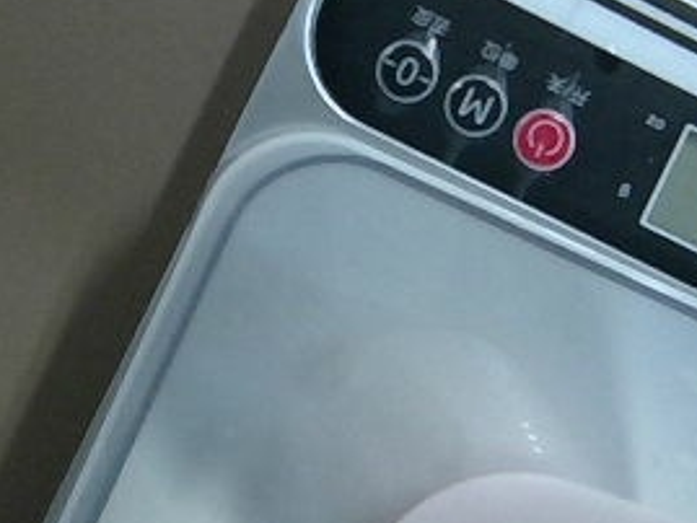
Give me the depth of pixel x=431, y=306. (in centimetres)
Roughly 22.5 cm from the viewpoint.
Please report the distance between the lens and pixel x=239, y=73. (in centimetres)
Around 23.7 cm.
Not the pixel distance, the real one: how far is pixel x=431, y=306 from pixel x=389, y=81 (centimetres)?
Straight line: 4.3 cm.
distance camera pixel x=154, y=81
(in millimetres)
Depth: 234 mm.
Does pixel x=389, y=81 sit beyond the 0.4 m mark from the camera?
No.
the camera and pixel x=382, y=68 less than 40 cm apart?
Yes.
